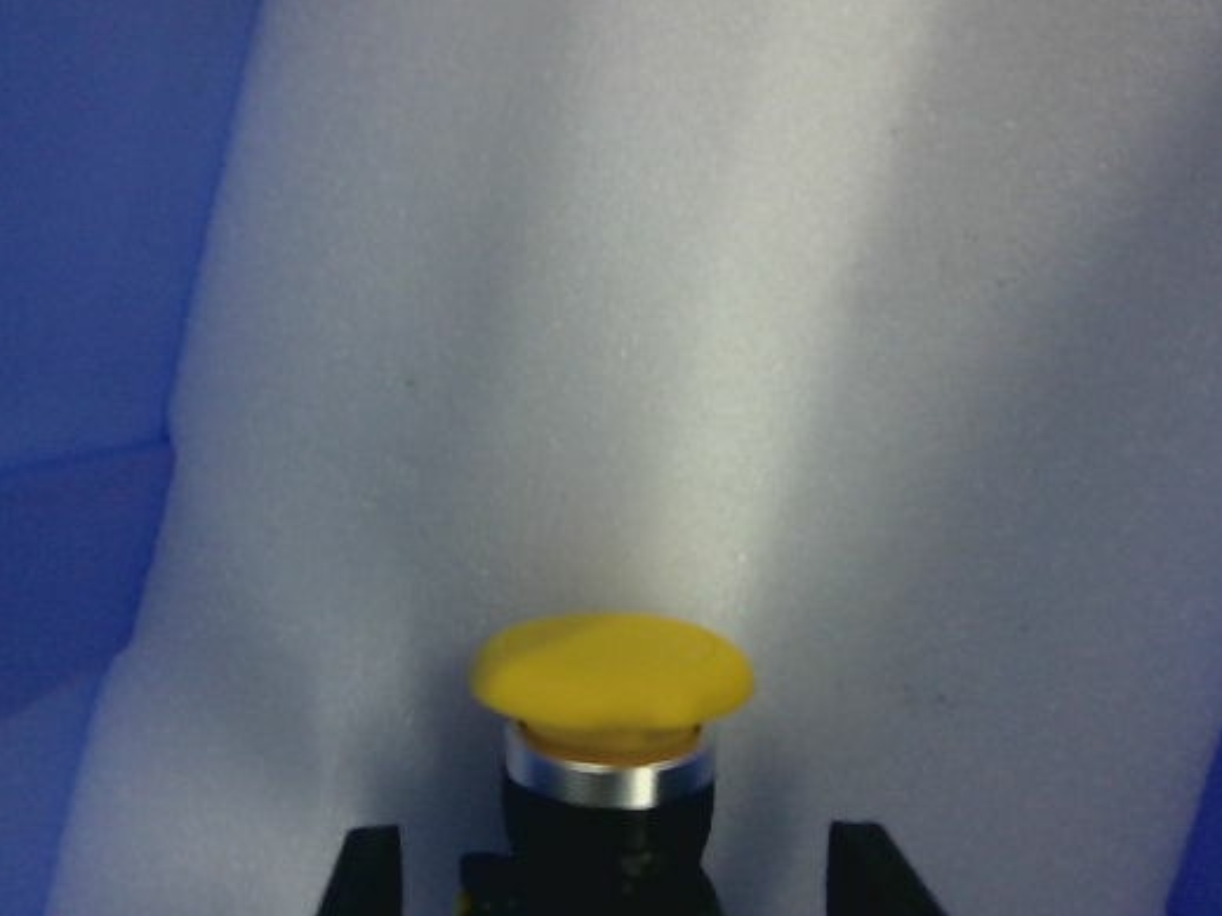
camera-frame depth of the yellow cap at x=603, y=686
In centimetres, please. Roughly 14.6 cm.
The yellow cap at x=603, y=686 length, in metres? Roughly 0.041 m.
